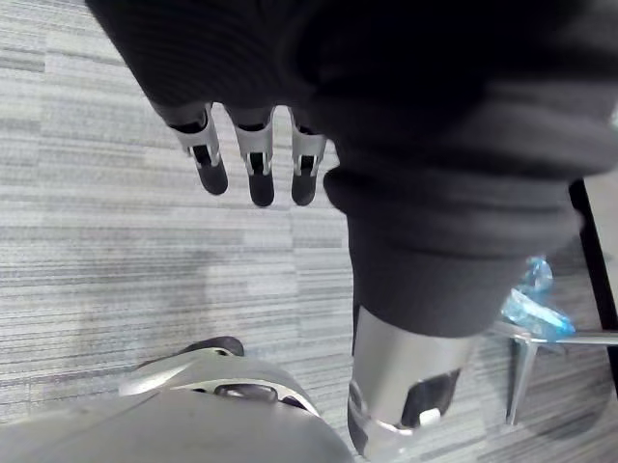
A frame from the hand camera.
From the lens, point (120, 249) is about 49.7 cm away.
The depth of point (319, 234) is 65.7 cm.
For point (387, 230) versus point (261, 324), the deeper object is point (261, 324).
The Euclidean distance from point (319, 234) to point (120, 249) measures 37.6 cm.
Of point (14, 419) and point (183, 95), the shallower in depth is point (183, 95).
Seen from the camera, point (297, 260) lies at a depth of 62.3 cm.
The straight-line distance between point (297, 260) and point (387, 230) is 56.5 cm.
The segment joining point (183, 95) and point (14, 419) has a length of 59.6 cm.
